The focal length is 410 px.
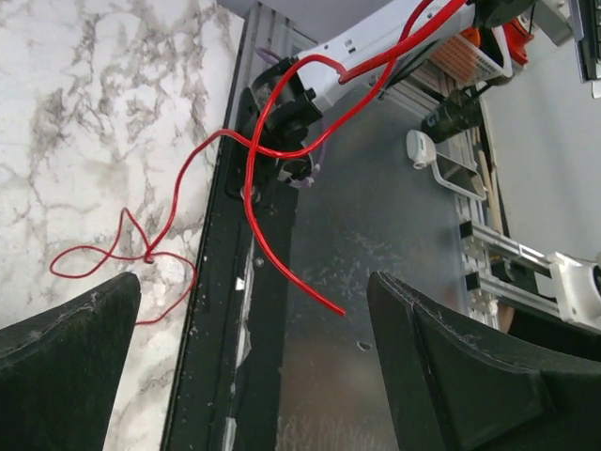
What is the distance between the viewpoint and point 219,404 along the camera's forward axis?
44.2 cm

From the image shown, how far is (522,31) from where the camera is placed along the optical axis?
1.22 m

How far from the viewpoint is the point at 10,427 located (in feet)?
0.23

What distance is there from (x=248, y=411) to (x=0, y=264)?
0.989 feet

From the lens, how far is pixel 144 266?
17.85 inches

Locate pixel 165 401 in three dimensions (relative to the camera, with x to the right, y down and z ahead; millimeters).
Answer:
(-141, 185, 414)

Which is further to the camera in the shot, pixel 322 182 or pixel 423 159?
pixel 423 159

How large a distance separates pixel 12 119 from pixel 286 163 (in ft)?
1.16

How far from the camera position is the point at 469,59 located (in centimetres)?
99.6

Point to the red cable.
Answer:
[249, 188]

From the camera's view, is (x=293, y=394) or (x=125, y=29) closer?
(x=293, y=394)

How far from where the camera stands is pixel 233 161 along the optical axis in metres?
0.57

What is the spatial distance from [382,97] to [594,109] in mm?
2075

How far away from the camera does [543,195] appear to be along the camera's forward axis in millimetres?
2426

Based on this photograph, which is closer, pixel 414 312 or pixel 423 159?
pixel 414 312

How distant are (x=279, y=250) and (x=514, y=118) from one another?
2.68 meters

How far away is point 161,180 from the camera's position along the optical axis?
19.92 inches

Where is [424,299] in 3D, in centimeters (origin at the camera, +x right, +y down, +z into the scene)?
(3.5, 2.1, 11.6)
